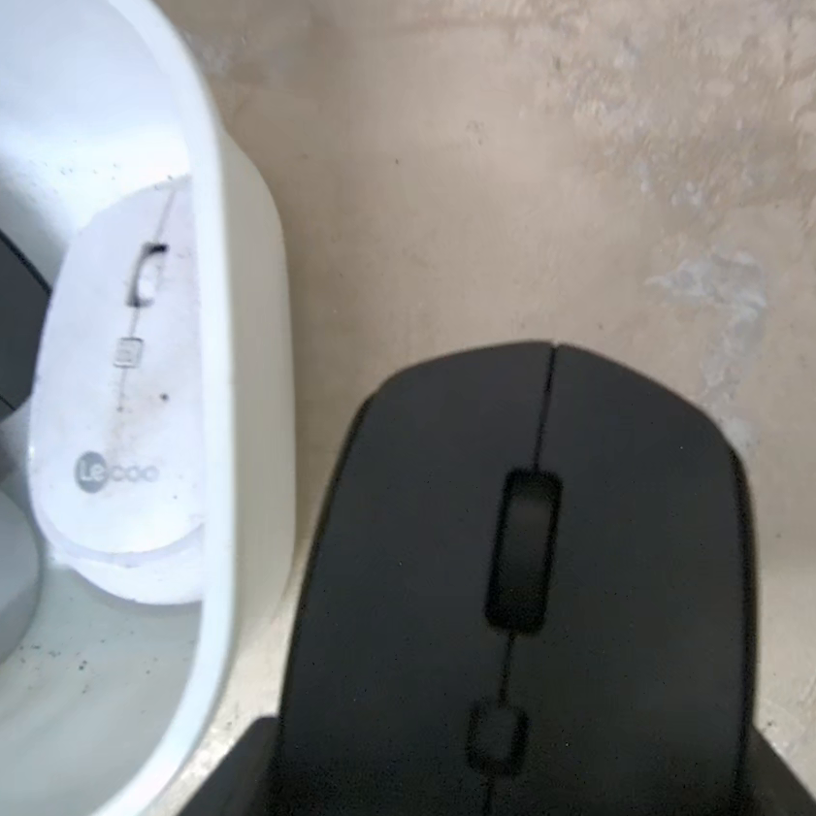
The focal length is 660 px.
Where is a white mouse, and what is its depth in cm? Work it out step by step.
Pixel: (114, 438)
Edge pixels: (108, 207), (121, 597)
Span in the image = √((121 − 108)² + (597 − 207)²) = 390 px
Physical span ≈ 9.4 cm
Distance from the camera = focal length × physical span ÷ span in the image = 660 × 9.4 ÷ 390 = 15.9 cm
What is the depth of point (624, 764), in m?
0.081
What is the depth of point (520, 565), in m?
0.087
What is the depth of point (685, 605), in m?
0.085
